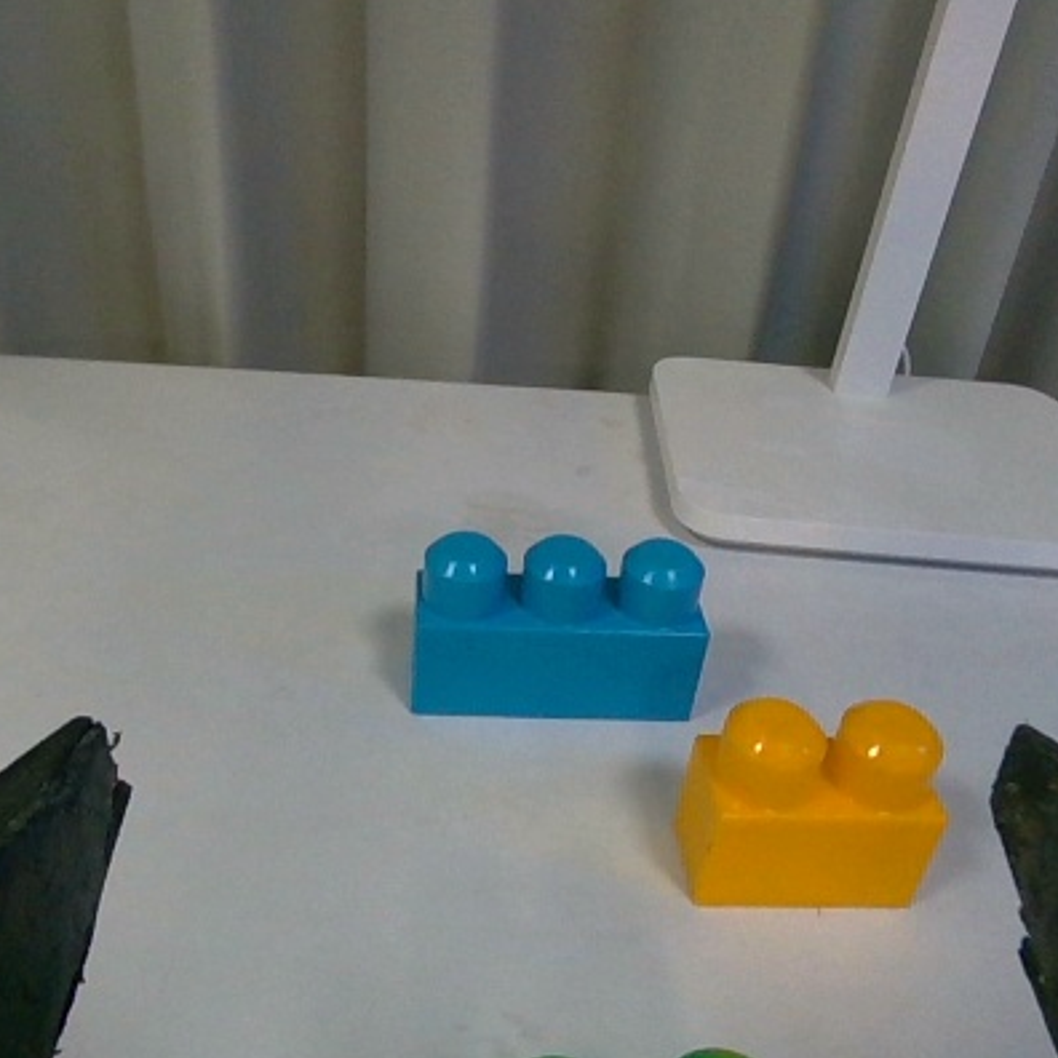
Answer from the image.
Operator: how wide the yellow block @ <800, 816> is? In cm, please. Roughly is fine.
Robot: 7 cm
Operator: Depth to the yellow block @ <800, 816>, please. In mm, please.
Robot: 282 mm
